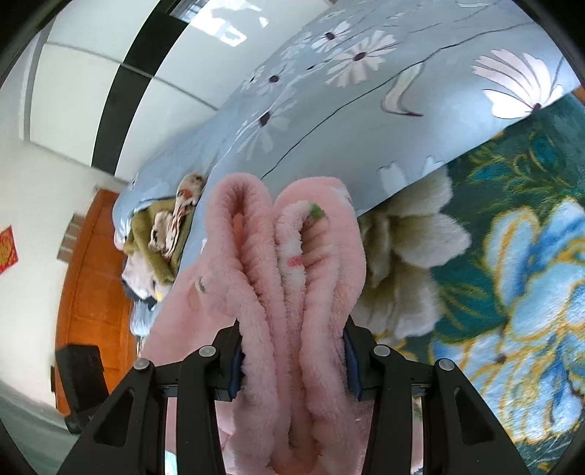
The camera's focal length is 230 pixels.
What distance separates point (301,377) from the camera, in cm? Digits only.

9

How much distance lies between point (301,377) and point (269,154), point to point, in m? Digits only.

0.31

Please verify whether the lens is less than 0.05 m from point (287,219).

No

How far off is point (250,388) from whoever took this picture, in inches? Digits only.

3

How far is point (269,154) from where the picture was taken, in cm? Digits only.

32

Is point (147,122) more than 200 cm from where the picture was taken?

No

